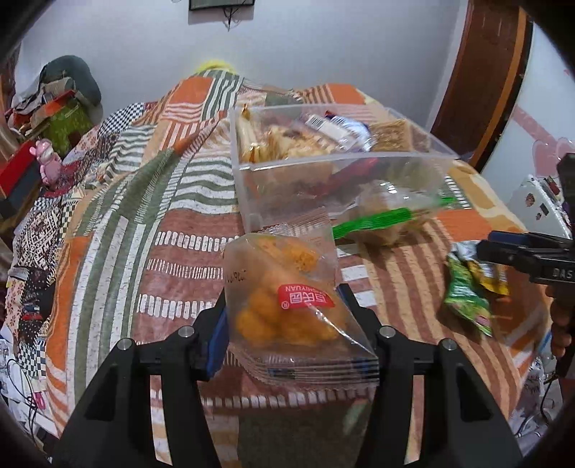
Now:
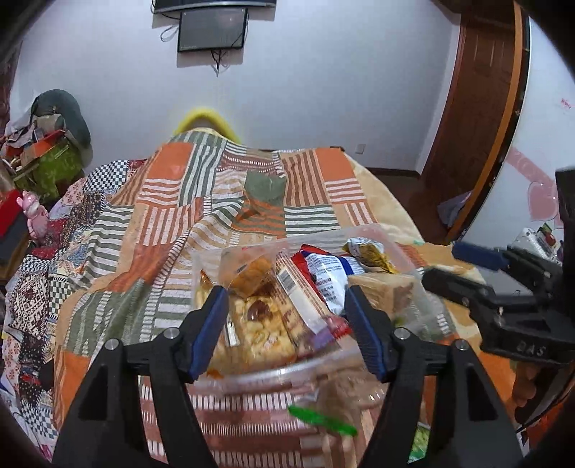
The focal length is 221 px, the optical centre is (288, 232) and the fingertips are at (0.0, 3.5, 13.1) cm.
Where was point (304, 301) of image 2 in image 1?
[334, 127]
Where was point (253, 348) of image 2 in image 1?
[291, 149]
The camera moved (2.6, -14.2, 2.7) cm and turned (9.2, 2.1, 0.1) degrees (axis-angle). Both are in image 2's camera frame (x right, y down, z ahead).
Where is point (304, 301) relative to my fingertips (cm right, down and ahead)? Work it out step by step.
Same point in image 1: (334, 127)
Lens distortion: too large to triangulate
Depth by eye ≈ 20.4 cm
Right of the camera ≈ 1.6 cm
Down from the camera ≈ 6.6 cm
From the fingertips = (right, down, depth) - fingertips = (1.6, 6.6, 20.4) - (0.0, 3.5, 13.1) = (1.6, 3.1, 7.3) cm
Between the fingers? no
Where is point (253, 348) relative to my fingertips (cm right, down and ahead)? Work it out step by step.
Same point in image 1: (291, 149)
Lens distortion: too large to triangulate
Depth by eye ≈ 17.1 cm
Right of the camera ≈ -3.0 cm
Down from the camera ≈ 10.0 cm
From the fingertips = (right, down, depth) - fingertips = (-3.0, 10.0, 17.1) - (0.0, 3.5, 13.1) = (-3.0, 6.5, 4.0) cm
Between the fingers? no
